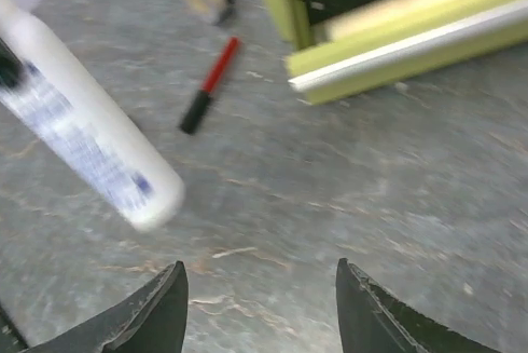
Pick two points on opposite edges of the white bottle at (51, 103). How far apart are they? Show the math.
Real size: about 4.3 cm
Edge pixels: (29, 126), (85, 70)
Size in pixels = sqrt((85 - 29)^2 + (126 - 70)^2) = 79 px
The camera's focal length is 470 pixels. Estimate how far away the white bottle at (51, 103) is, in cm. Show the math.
Distance from the camera = focal length * real size / size in pixels = 470 * 4.3 / 79 = 25.6 cm
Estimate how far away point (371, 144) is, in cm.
33.2
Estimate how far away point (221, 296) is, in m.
0.33
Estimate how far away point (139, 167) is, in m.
0.28
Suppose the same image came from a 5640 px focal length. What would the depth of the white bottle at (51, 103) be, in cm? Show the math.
Distance from the camera = focal length * real size / size in pixels = 5640 * 4.3 / 79 = 307.0 cm
